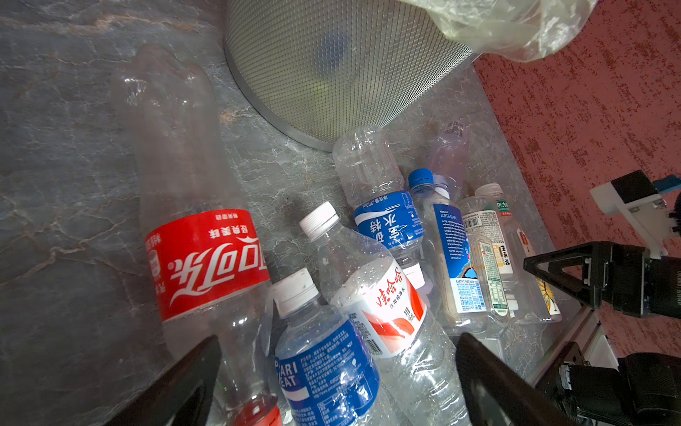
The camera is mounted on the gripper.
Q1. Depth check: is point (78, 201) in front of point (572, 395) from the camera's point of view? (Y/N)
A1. Y

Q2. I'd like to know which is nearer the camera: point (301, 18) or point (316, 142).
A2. point (301, 18)

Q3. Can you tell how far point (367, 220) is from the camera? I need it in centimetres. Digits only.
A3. 23.1

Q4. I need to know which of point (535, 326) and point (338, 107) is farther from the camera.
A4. point (535, 326)

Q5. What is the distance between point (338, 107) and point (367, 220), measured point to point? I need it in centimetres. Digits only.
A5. 10.5

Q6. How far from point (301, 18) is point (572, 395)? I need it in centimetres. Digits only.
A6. 57.4

